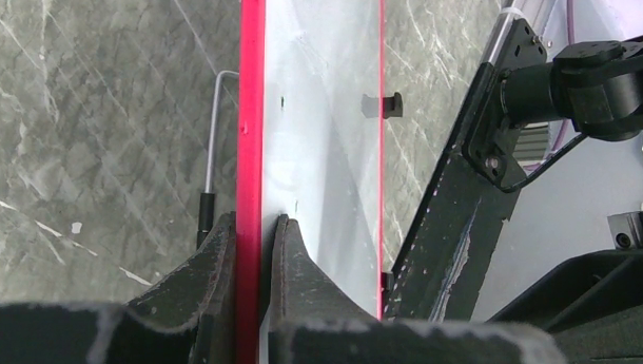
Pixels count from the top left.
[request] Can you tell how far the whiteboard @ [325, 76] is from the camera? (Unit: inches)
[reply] 8 in
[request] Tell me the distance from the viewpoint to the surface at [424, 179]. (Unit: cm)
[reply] 46 cm
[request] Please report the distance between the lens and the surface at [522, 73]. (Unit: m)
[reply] 0.50 m
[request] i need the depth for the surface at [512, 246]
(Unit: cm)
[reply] 55 cm
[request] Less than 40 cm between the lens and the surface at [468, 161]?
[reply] No
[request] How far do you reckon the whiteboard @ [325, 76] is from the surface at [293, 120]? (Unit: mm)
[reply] 52 mm
